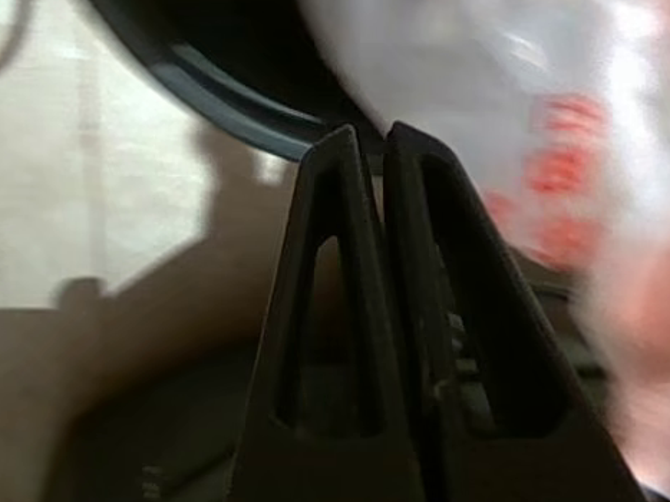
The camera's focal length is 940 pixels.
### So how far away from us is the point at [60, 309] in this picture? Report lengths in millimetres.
About 671 mm.

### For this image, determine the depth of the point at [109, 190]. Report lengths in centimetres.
I'd say 62 cm.

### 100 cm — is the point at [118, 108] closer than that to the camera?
Yep.

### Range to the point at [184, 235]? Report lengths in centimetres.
Somewhere near 66 cm.

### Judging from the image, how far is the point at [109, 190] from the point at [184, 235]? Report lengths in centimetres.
approx 6 cm

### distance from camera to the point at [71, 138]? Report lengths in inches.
It's about 23 in away.

